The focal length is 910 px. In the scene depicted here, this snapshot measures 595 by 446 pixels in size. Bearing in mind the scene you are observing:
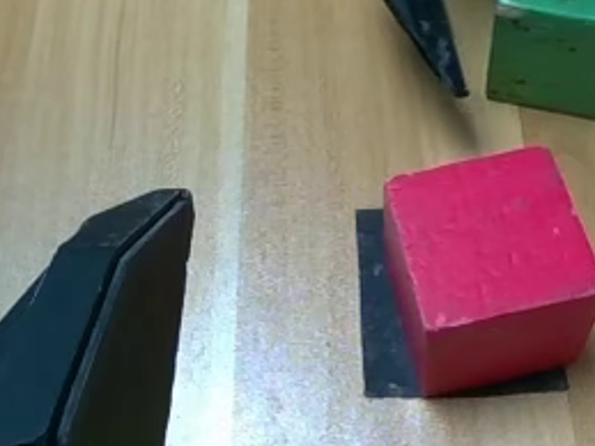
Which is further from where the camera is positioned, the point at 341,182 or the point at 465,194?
the point at 341,182

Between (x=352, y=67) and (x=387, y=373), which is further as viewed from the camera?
(x=352, y=67)

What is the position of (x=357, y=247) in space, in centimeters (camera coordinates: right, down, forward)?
(1.7, 0.6, 24.4)

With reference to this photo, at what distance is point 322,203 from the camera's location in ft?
0.829

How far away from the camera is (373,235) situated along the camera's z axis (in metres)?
0.246

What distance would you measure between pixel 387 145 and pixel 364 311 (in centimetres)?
5.4

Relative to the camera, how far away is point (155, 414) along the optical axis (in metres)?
0.109

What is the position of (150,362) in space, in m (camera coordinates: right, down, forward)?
(-0.017, 0.016, 0.108)

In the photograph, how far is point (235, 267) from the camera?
244 millimetres

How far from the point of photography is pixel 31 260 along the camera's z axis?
251mm

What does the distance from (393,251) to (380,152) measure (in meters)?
0.051

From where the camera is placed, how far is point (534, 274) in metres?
0.194

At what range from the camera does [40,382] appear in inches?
3.38

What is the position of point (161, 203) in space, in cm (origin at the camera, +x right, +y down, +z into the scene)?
(-1.7, -0.3, 11.8)

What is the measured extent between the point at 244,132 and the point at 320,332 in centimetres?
6.9

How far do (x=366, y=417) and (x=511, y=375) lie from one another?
3.6cm

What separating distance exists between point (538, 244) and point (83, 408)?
0.133 m

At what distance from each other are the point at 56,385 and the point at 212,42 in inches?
8.55

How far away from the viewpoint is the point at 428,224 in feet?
0.661

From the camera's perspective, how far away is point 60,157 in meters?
0.270
